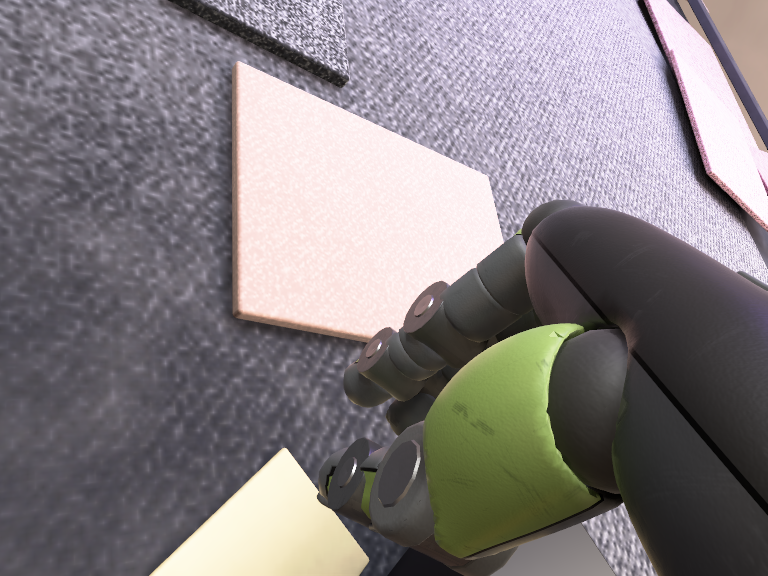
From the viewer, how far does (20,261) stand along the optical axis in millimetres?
219

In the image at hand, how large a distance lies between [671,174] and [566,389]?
2.497 feet

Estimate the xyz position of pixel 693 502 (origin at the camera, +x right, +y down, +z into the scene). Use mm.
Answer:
(33, 23, 64)

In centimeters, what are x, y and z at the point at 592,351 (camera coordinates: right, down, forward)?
(3.0, 0.9, 8.7)

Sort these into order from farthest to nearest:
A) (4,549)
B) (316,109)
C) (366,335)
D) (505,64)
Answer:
(505,64), (316,109), (366,335), (4,549)

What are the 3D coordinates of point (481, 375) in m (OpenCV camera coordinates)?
(0.015, 0.014, 0.097)

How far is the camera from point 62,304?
0.222 m

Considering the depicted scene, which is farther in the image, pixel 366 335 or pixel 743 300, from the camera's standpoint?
pixel 366 335

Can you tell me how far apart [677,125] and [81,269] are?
86.4 centimetres

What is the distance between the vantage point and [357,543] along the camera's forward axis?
0.833ft

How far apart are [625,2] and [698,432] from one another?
3.618ft

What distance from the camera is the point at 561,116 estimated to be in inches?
23.85

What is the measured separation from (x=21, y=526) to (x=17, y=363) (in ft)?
0.172

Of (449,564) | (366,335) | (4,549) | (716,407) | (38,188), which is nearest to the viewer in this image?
(716,407)

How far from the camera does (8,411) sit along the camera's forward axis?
0.645 ft

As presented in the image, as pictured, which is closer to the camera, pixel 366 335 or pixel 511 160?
pixel 366 335

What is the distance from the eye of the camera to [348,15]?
432 millimetres

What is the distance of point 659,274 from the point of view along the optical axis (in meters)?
0.091

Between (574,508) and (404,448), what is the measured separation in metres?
0.037

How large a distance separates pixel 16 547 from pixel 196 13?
0.887 ft

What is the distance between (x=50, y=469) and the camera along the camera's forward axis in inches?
7.76

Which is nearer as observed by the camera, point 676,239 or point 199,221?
point 676,239

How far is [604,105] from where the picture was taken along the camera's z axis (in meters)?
0.704
